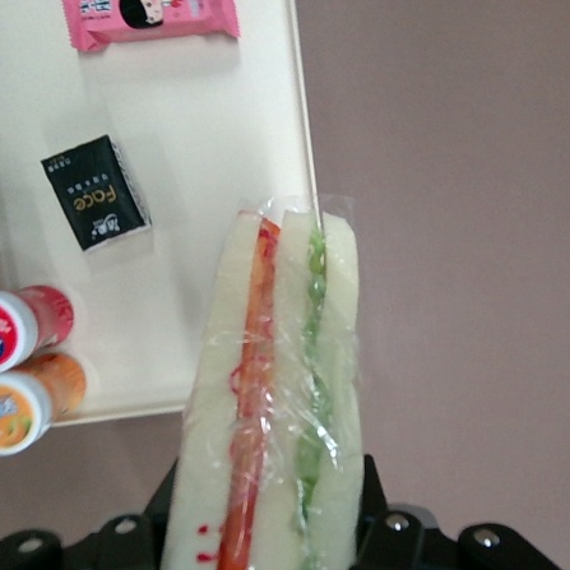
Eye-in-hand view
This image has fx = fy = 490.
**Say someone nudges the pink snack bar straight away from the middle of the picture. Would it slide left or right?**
Left

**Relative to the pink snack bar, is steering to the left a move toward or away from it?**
Toward

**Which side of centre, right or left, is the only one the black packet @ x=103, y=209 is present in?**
Left

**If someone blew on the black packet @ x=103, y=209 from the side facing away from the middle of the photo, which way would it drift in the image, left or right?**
Right

